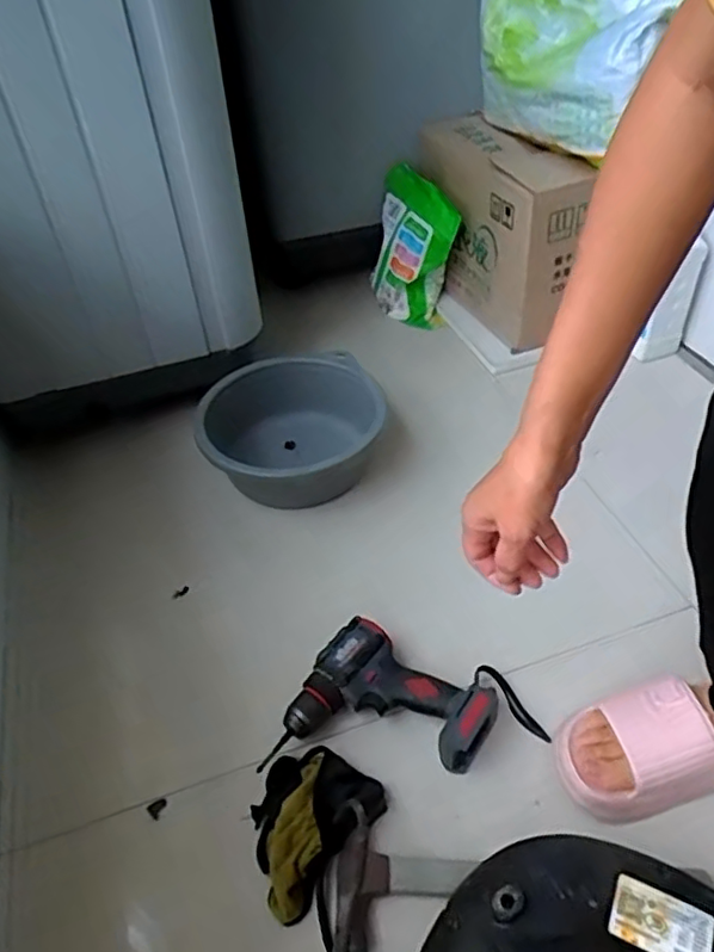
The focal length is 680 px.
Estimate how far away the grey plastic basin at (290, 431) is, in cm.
103.7
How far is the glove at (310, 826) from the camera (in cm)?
65.7
